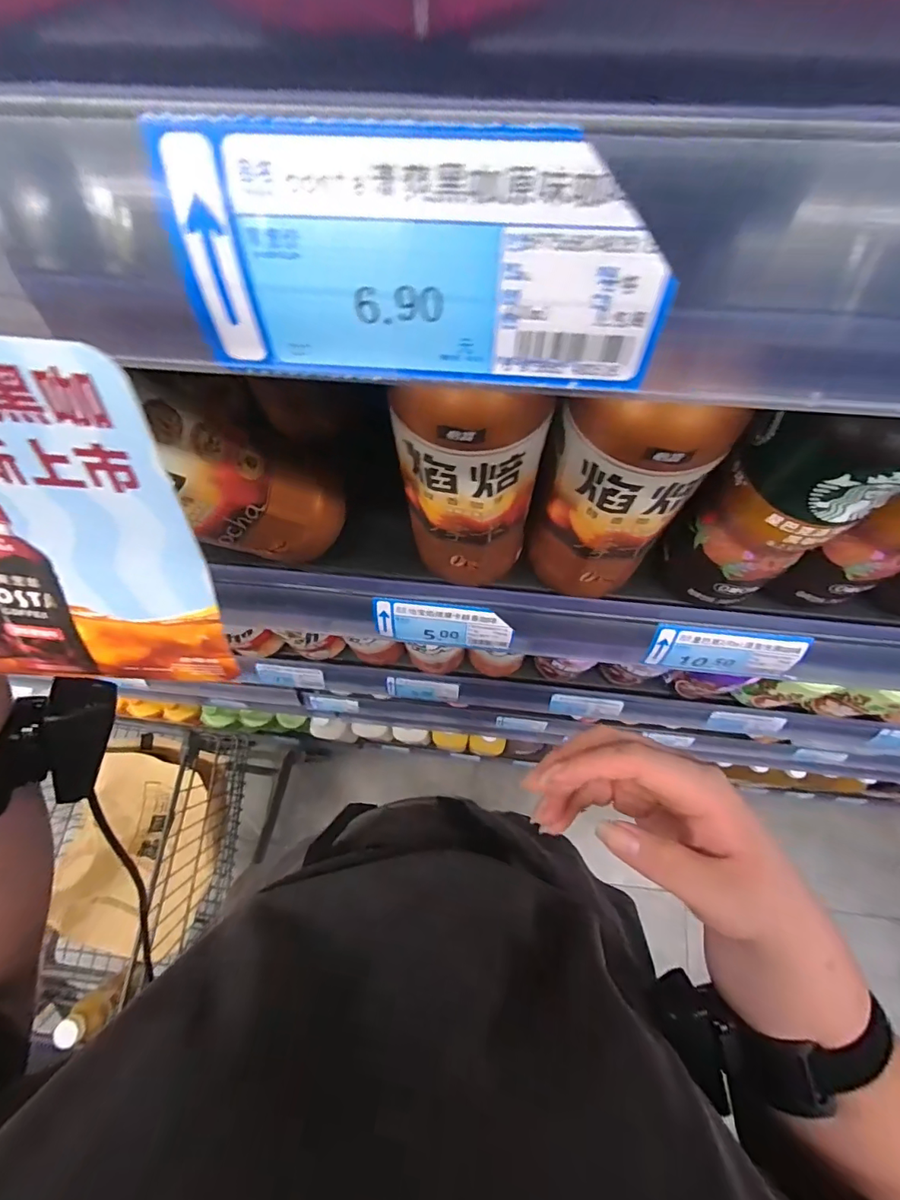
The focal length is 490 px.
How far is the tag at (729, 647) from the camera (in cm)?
28.8
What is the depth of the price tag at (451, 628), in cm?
29.9
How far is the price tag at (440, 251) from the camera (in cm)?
8.6
